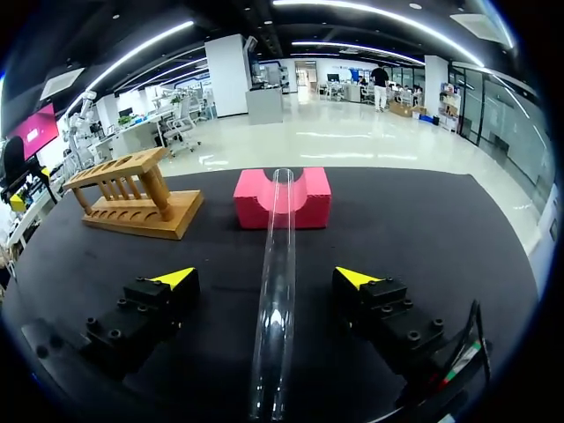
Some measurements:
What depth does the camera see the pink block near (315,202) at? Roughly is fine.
15 centimeters

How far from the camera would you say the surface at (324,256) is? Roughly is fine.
14 centimeters

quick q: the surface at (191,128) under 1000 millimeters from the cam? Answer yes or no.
no

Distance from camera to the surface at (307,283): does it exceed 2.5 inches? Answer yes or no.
yes

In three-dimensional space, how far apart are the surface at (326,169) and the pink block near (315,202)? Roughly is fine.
12 centimeters

